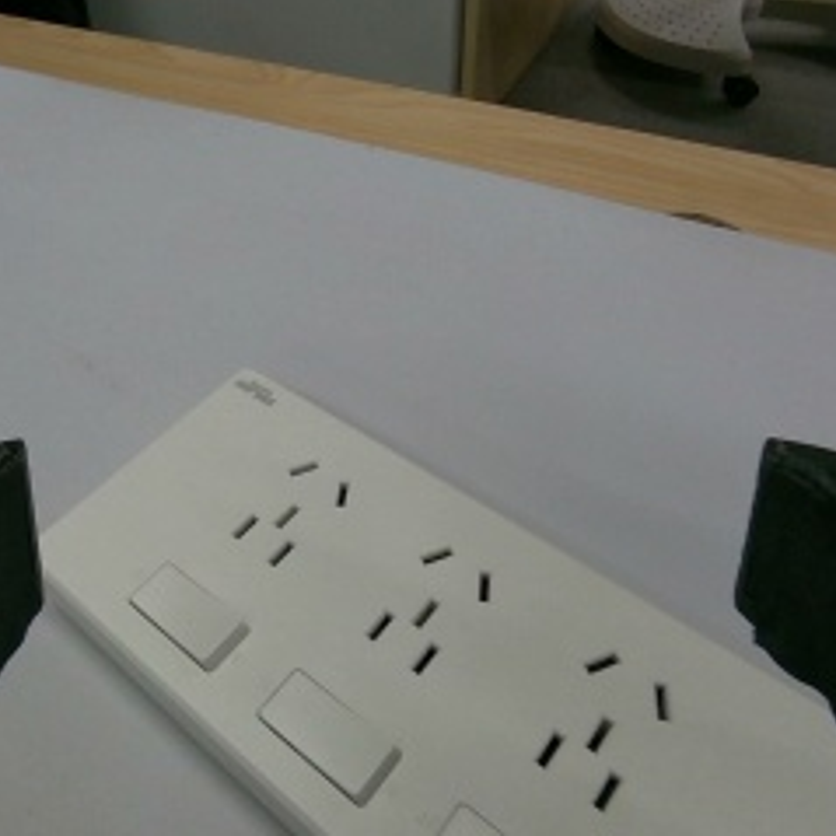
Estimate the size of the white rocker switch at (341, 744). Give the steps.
Real span ≈ 2.8 cm
Edges: (280, 690), (383, 780)
Apparent span = √((383 − 280)² + (780 − 690)²) = 137 px
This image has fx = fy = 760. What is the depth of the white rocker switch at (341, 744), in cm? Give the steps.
Depth = focal length × real span ÷ apparent span = 760 × 2.8 ÷ 137 = 15.5 cm
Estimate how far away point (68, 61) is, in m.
0.491
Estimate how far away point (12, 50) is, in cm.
50.9
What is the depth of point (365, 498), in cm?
19.8
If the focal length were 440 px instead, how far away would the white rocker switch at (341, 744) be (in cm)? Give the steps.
Depth = focal length × real span ÷ apparent span = 440 × 2.8 ÷ 137 = 9.0 cm
